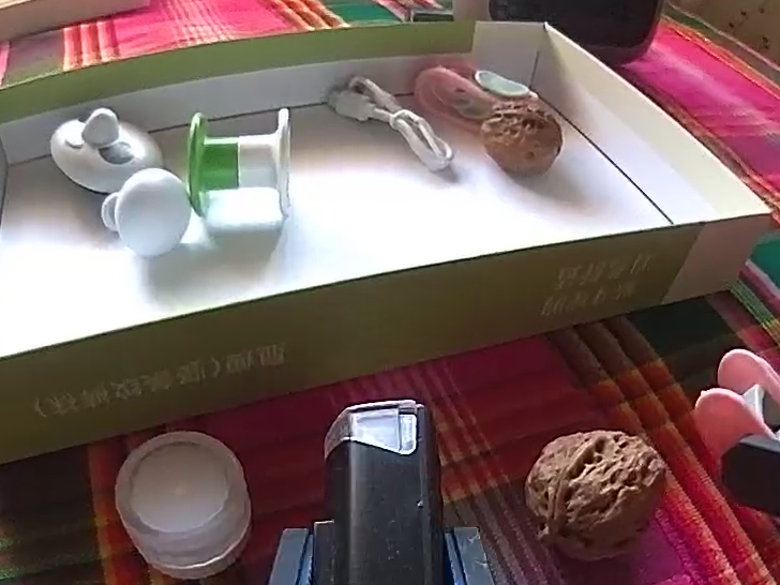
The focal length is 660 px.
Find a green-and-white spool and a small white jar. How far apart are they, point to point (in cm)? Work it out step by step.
Green-and-white spool: at (239, 164), depth ≈ 18.9 cm
Small white jar: at (182, 501), depth ≈ 12.4 cm
Gap in the image plane ≈ 8.9 cm
Depth gap = 18.9 − 12.4 = 6.5 cm
Total distance = √(gap in the image plane² + depth gap²) = √(8.9² + 6.5²) = 11.0 cm
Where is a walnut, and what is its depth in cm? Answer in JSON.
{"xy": [595, 494], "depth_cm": 12.4}
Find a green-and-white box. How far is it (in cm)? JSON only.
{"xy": [293, 349], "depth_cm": 14.9}
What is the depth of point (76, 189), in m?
0.212
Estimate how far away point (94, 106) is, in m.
0.219
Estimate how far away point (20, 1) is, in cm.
30.8
